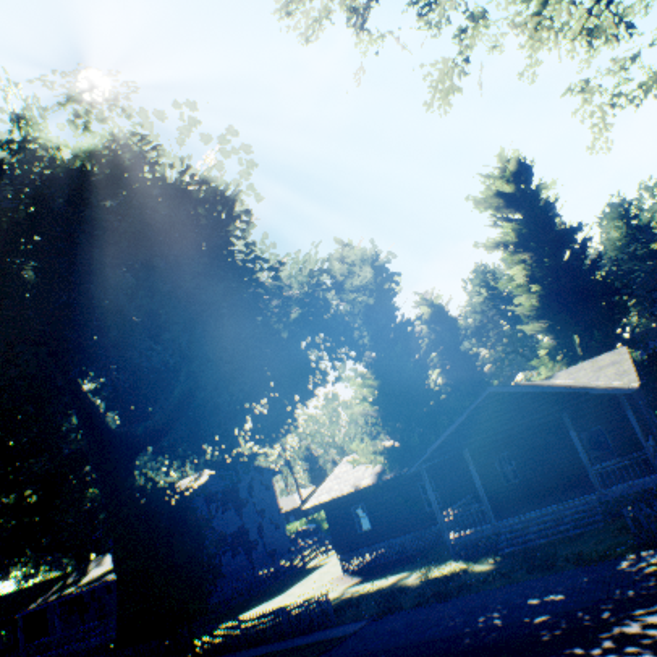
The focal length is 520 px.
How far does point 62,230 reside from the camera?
2553 cm

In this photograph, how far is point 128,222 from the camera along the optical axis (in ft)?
79.9

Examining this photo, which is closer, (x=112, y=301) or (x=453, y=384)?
(x=112, y=301)

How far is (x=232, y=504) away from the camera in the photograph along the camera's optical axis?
4686 cm

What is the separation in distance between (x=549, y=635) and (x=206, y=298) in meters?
18.8

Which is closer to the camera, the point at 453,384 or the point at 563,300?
the point at 563,300

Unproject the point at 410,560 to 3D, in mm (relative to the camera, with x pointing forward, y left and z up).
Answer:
(29482, -4639, -12598)

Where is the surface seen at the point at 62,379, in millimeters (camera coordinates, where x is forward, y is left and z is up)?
(26781, 12693, -2287)

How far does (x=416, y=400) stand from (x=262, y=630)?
15460 millimetres

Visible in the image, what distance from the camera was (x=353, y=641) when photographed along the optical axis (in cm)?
1885

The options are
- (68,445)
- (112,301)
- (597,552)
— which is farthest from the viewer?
(68,445)

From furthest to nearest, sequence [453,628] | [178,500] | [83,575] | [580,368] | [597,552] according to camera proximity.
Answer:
1. [83,575]
2. [580,368]
3. [178,500]
4. [597,552]
5. [453,628]

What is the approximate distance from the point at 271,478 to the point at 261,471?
1332 millimetres

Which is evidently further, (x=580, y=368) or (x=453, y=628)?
(x=580, y=368)

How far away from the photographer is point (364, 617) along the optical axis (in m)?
21.6

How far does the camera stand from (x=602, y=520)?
21.5 m

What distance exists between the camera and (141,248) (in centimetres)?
2511

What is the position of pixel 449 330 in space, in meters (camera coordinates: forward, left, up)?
(44.69, -10.67, -0.08)

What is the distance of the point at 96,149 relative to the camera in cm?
2607

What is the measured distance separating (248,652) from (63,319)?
15.7 m

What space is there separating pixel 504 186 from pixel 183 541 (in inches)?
1316

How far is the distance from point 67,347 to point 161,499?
9767 millimetres

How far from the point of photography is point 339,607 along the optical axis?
2521 centimetres
